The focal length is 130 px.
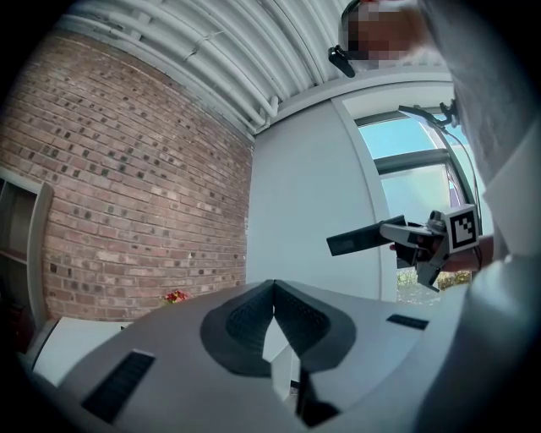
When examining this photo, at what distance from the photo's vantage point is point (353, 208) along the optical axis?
75.3 cm

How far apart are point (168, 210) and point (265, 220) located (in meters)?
0.763

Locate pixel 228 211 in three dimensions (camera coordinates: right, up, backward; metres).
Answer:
(-0.361, 0.054, -1.084)

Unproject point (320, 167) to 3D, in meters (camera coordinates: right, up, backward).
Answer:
(0.413, 0.415, -0.956)

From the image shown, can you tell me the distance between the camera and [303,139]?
3.673 feet

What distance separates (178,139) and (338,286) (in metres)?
1.511

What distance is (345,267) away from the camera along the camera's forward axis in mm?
700

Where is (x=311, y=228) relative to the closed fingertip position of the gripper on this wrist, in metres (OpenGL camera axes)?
(0.291, -0.024, -0.781)

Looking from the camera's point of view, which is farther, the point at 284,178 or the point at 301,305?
the point at 284,178

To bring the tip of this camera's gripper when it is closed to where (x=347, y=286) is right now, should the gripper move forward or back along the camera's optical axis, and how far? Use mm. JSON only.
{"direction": "forward", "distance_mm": 550}

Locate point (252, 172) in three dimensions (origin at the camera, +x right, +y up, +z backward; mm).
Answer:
(-204, 523, -1424)

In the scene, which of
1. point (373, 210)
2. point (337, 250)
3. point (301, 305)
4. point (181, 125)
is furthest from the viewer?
point (181, 125)

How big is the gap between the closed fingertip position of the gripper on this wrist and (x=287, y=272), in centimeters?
88.6

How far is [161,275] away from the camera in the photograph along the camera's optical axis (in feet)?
1.890

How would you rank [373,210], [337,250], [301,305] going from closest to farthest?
[301,305], [337,250], [373,210]

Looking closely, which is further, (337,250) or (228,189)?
(228,189)

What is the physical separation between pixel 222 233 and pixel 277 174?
29.31 inches

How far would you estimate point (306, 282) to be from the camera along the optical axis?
81.3cm

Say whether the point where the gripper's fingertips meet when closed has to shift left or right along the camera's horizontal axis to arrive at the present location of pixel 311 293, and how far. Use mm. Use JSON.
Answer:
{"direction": "right", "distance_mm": 22}

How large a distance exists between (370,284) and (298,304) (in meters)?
0.842

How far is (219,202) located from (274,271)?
723 mm

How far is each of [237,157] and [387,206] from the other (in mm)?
1377

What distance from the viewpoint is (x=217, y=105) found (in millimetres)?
1037

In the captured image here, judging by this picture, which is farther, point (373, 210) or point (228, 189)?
point (228, 189)

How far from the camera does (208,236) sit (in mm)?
891

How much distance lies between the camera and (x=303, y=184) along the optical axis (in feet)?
3.320

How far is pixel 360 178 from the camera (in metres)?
0.762
